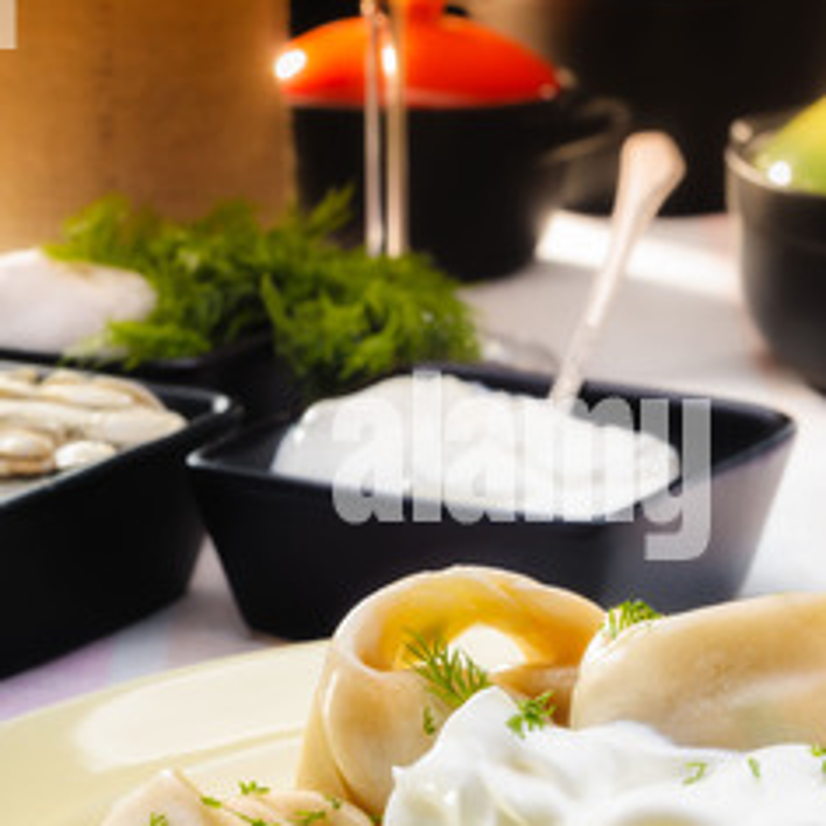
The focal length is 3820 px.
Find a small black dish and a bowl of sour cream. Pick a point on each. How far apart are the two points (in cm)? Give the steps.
Small black dish: pixel (582, 558), depth: about 66.3 cm
Bowl of sour cream: pixel (491, 491), depth: about 68.2 cm
Difference across the image: about 2.0 cm
Depth difference = 68.2 - 66.3 = 1.9 cm
Total distance = sqrt(difference across the image^2 + depth difference^2) = sqrt(2.0^2 + 1.9^2) = 2.8 cm
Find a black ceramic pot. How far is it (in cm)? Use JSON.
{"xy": [694, 47], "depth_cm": 105.8}
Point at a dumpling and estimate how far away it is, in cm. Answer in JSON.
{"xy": [761, 677], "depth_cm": 54.1}
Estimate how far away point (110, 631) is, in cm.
71.0
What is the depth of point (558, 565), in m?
0.664
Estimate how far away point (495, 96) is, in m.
0.961
